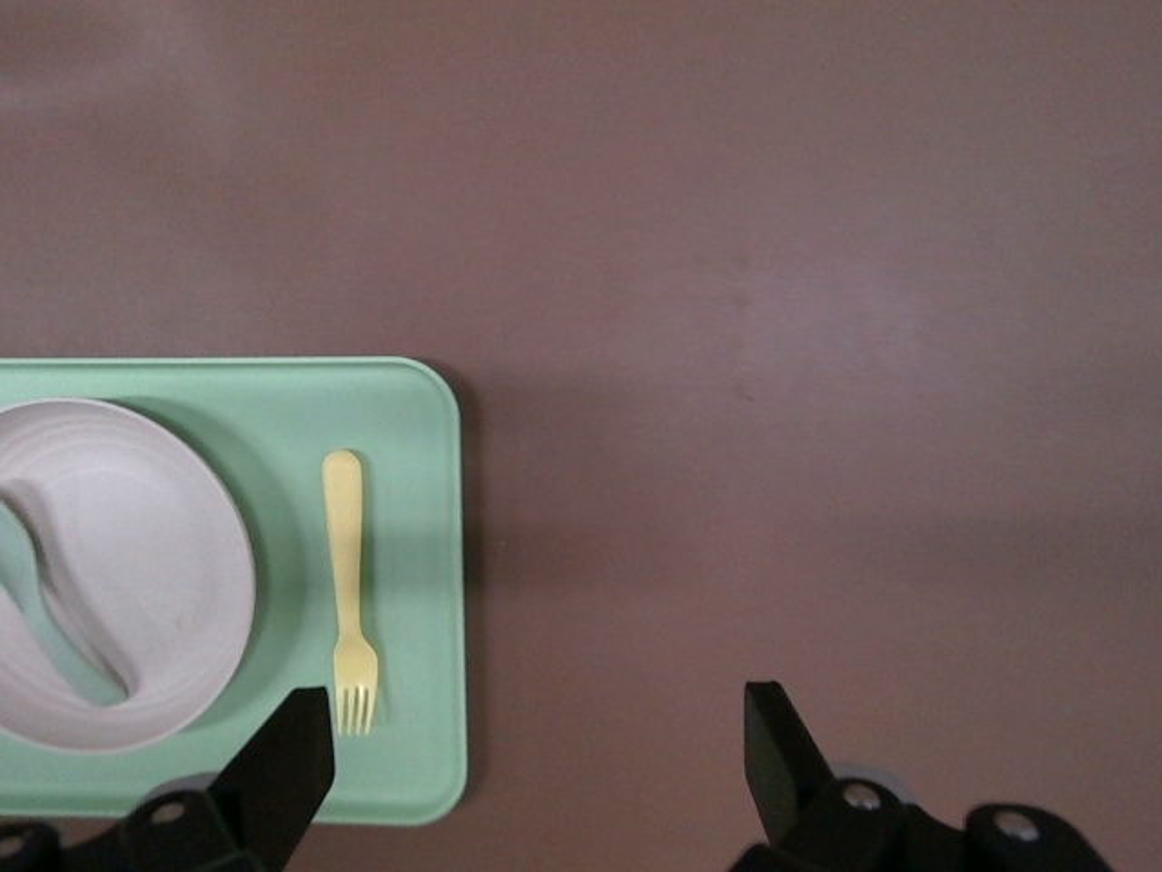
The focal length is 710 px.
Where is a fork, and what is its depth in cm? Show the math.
Position in the image: (356, 663)
Edge pixels: (343, 449), (358, 732)
Size in the image = sqrt((358 - 343)^2 + (732 - 449)^2) = 283 px
Actual size: about 16.2 cm
Depth = focal length * actual size / size in the image = 710 * 16.2 / 283 = 40.6 cm
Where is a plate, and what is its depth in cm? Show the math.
Position in the image: (138, 531)
Edge pixels: (127, 409), (127, 749)
Size in the image = 749 - 409 = 340 px
Actual size: about 19.3 cm
Depth = focal length * actual size / size in the image = 710 * 19.3 / 340 = 40.3 cm
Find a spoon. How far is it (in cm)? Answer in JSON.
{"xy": [91, 682], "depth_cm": 39.0}
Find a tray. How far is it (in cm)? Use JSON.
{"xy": [264, 418], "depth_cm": 38.2}
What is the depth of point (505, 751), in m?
0.40
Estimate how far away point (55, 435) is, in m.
0.37
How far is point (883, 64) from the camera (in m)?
0.35
